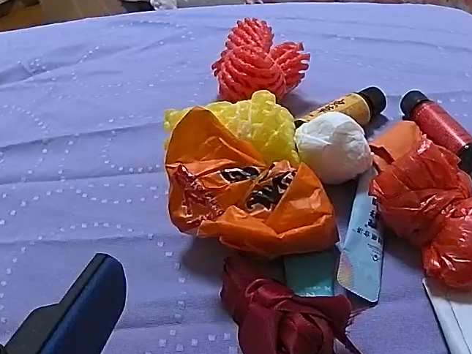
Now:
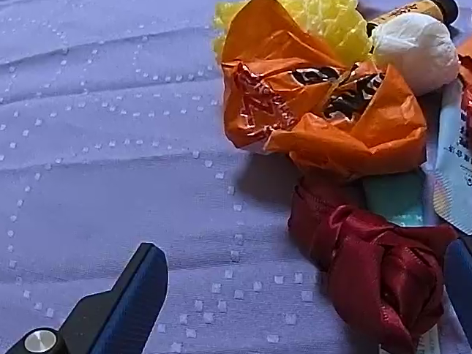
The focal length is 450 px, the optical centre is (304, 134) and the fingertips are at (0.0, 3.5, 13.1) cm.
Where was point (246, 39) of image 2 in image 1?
[186, 144]
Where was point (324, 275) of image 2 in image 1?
[239, 335]
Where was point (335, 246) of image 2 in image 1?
[245, 312]
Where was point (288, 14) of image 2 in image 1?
[220, 122]
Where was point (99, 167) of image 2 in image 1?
[73, 245]
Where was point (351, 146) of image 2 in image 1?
[263, 233]
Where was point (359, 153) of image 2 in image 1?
[270, 238]
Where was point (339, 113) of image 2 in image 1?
[259, 205]
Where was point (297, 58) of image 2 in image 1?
[226, 159]
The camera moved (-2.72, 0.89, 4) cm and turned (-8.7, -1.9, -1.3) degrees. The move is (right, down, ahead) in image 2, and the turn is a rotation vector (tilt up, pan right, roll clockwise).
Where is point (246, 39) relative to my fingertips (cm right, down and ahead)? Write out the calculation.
Match in image 1: (186, 144)
Lens distortion: small
Without the rotation = (186, 144) rotated by (8.7, 1.9, 1.3) degrees = (201, 73)
Parallax in x = 201 - 246 = -45 px
Pixels from centre = 201 - 304 = -103 px
Depth = (focal length × move right - pixels from centre × move ahead) / parallax = (450 × (-2.72) - (-103) × 4) / (-45) = (-1224 - (-412)) / (-45) = -812 / (-45) = 18.0 cm
Right of the camera = (x - centre x) × depth / focal length = (246 - 304) × 18.0 / 450 = -2.3 cm
Down from the camera = (y - centre y) × depth / focal length = (39 - 134) × 18.0 / 450 = -3.8 cm
Offset = (right, down, depth) - fingertips = (-2.3, -3.8, 18.0) - (0.0, 3.5, 13.1) = (-2.3, -7.3, 4.9) cm
Would closing now pinch that exact spot? no
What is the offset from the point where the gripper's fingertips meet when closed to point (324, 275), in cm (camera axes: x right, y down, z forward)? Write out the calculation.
Match in image 1: (239, 335)
Lens distortion: too large to triangulate
Depth by eye ≈ 15.3 cm
Right of the camera ≈ 0.7 cm
Down from the camera ≈ 5.0 cm
Offset = (right, down, depth) - fingertips = (0.7, 5.0, 15.3) - (0.0, 3.5, 13.1) = (0.7, 1.5, 2.2) cm
Would closing now pinch that exact spot? no
